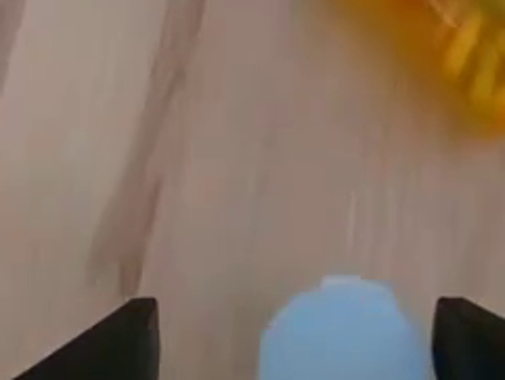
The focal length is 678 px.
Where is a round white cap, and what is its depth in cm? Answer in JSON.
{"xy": [344, 368], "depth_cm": 10.2}
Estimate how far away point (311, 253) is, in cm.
16.5
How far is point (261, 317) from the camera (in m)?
0.163
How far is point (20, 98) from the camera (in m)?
0.177
